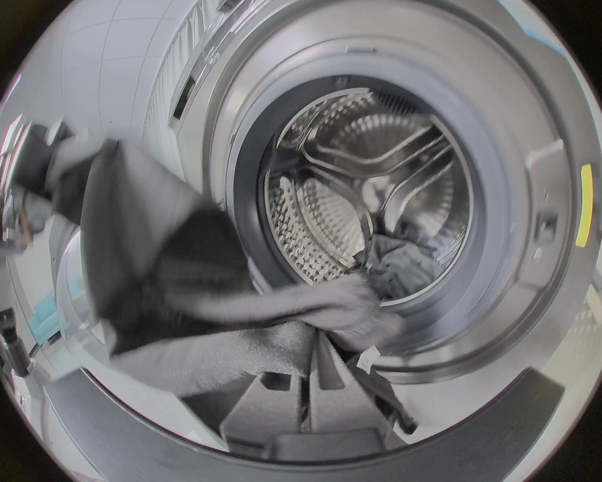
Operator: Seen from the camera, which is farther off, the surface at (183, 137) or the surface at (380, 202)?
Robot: The surface at (380, 202).
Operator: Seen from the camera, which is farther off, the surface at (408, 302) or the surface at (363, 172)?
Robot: The surface at (363, 172).
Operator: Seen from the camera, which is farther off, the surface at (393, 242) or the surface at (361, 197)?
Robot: The surface at (361, 197).
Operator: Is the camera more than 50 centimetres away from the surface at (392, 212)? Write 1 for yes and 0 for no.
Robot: 0
